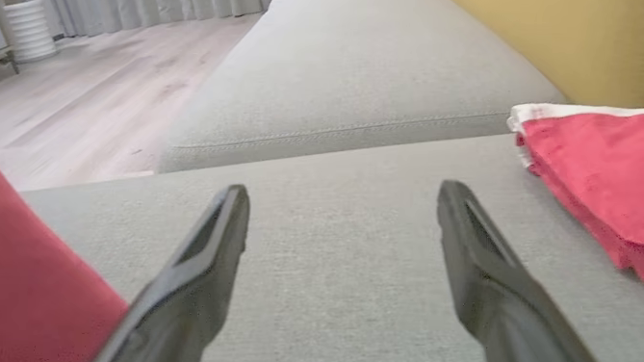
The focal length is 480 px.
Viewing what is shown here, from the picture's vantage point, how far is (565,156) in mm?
285

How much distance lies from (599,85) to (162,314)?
61.4cm

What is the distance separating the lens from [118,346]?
70 mm

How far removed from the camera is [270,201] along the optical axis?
35.4cm

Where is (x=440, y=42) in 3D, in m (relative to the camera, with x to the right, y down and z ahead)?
(0.190, -0.222, 0.746)

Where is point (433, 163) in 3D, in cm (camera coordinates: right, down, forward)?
(9.0, -1.4, 37.7)

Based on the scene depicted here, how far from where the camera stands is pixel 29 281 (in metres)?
0.188

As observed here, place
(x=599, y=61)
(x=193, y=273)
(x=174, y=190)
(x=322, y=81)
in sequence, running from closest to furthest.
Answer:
1. (x=193, y=273)
2. (x=174, y=190)
3. (x=599, y=61)
4. (x=322, y=81)

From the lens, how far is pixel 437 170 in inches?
14.28

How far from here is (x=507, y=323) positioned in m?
0.072

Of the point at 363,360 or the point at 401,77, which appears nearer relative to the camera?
the point at 363,360

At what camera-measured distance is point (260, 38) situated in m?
0.988

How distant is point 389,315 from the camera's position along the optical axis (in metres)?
0.238

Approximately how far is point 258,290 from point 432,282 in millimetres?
95

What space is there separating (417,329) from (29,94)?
8.387 ft

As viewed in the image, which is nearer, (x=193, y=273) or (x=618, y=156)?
(x=193, y=273)

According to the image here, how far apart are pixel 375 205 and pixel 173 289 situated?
25.4 centimetres

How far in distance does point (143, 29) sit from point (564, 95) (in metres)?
3.538

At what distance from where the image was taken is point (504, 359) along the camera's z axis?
0.234 feet

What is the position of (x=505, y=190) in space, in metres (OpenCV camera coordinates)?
(0.127, 0.006, 0.325)

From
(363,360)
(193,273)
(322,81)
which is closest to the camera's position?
(193,273)

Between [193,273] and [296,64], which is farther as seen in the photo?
[296,64]

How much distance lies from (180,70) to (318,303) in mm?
2227
